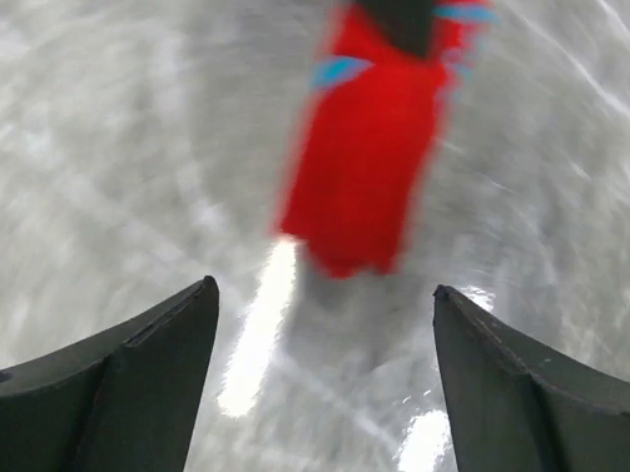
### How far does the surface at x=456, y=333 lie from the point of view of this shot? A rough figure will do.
12 cm

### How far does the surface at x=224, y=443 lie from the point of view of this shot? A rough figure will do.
25 cm

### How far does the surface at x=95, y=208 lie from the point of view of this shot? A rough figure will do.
26 cm

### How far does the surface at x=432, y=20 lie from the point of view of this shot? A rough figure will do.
19 cm

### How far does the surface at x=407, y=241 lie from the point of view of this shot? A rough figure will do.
24 cm

